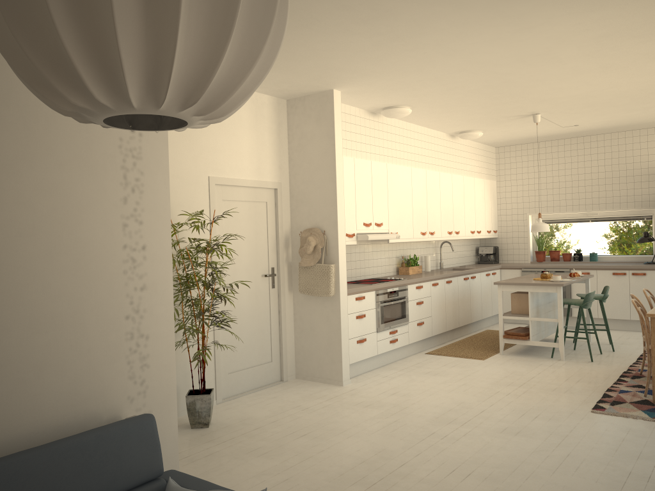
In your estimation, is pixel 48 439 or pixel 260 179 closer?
pixel 48 439

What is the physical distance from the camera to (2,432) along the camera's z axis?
1999mm

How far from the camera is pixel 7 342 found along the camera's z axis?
2.02m

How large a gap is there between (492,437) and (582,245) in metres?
5.90

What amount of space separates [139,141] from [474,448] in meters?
2.91

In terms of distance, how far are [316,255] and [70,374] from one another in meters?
3.53

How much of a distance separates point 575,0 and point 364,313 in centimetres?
350

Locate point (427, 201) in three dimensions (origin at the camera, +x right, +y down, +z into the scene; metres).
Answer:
(1.34, -0.54, 7.62)

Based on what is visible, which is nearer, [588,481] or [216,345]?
[588,481]

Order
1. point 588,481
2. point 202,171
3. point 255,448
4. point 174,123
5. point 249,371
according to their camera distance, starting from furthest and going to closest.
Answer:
point 249,371, point 202,171, point 255,448, point 588,481, point 174,123

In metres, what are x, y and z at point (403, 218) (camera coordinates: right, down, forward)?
(0.96, -0.28, 7.10)

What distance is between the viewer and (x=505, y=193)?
9.55 m

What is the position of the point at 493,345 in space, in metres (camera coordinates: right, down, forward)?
(2.12, 1.33, 7.26)

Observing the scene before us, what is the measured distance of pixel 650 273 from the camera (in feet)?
25.5

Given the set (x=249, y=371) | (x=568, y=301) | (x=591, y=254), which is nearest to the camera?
(x=249, y=371)

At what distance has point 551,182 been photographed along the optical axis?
29.8 feet

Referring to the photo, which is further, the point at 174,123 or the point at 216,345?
the point at 216,345

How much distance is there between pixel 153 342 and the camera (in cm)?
250

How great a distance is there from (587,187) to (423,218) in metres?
3.05

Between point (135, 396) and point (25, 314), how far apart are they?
1.97 feet

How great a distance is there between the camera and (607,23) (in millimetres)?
4009

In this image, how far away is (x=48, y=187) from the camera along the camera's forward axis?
2147 mm

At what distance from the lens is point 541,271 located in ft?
28.4
